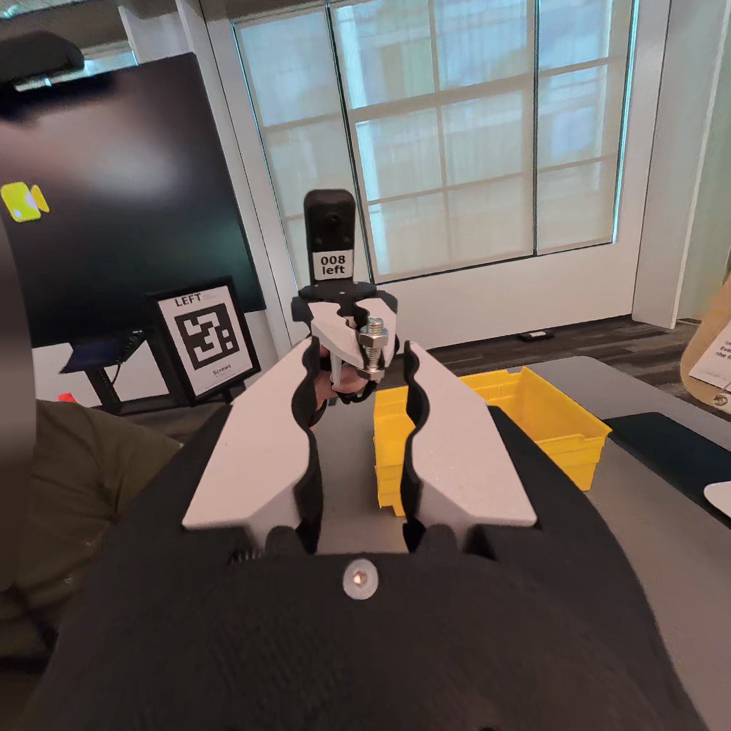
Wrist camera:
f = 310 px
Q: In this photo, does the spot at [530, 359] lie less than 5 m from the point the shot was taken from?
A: yes
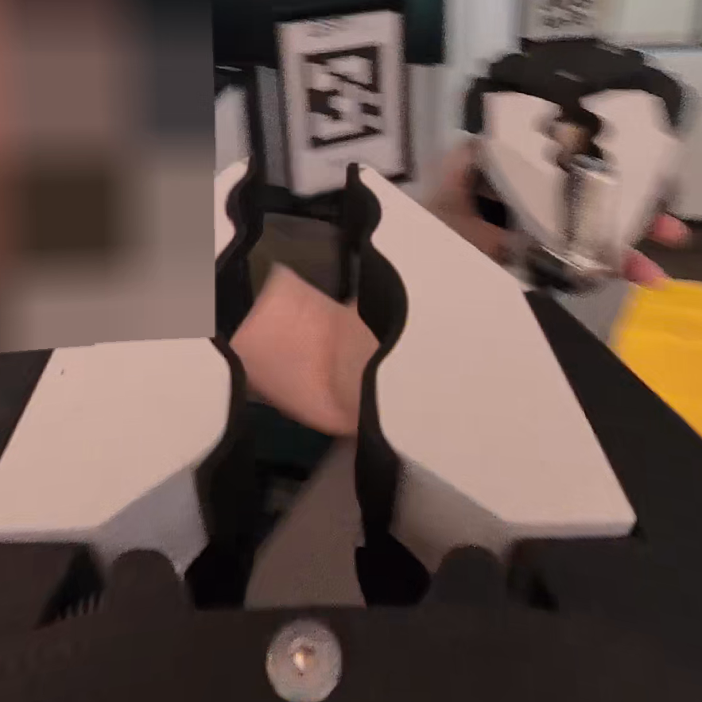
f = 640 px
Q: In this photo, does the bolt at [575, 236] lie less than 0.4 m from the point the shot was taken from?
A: yes
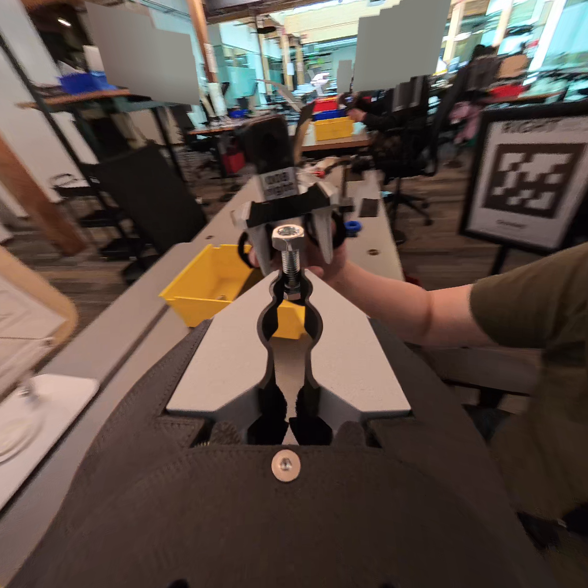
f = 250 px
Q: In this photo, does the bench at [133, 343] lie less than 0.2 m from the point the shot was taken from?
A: no
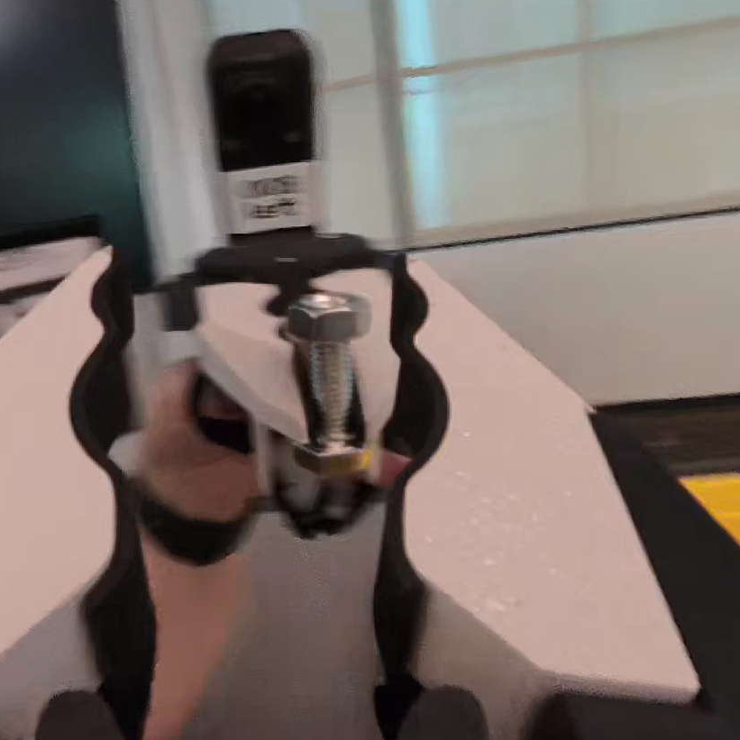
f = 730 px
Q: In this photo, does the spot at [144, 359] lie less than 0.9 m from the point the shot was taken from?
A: no
